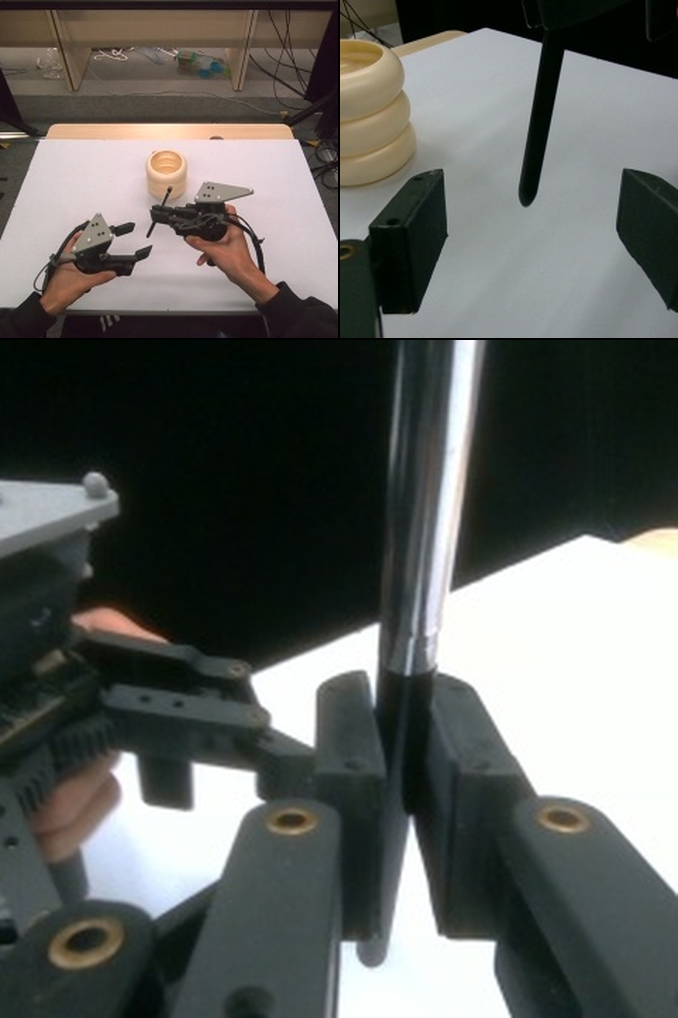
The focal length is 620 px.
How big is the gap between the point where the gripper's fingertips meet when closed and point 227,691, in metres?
0.10

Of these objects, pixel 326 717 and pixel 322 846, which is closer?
pixel 322 846

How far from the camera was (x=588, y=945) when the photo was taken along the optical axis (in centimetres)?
5.1

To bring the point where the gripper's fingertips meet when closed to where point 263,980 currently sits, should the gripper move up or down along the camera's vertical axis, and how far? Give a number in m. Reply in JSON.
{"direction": "down", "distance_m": 0.018}

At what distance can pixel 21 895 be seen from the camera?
5.34 inches

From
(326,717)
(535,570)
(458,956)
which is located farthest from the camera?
(535,570)

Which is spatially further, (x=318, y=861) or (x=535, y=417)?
(x=535, y=417)

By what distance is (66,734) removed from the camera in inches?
7.16

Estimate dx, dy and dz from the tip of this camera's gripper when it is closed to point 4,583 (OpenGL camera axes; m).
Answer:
(-0.098, 0.032, -0.051)

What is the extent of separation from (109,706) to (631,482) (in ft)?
4.13

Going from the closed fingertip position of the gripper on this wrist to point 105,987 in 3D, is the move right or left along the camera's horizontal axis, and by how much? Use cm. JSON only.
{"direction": "left", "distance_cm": 2.7}

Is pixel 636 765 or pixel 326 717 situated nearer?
pixel 326 717

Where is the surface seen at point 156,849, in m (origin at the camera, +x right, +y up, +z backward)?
(-0.105, -0.099, -0.353)

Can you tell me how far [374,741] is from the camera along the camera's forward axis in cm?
8.4

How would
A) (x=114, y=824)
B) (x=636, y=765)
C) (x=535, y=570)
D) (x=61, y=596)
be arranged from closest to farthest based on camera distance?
(x=61, y=596) < (x=636, y=765) < (x=114, y=824) < (x=535, y=570)

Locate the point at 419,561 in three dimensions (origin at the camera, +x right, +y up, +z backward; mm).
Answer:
(10, 15, -79)

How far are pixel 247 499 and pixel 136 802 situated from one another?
58.8 cm

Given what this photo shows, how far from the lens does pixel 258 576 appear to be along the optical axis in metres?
0.92

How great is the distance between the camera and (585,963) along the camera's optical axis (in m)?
0.05

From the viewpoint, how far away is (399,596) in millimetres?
82

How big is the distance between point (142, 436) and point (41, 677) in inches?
27.69

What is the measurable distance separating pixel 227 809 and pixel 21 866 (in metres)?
0.23

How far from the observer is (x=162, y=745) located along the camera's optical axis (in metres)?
0.19

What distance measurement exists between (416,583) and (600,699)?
1.091 feet

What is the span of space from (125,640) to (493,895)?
16.0 cm

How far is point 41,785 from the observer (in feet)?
0.57

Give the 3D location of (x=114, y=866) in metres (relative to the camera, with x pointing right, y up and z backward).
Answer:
(-0.128, -0.107, -0.349)
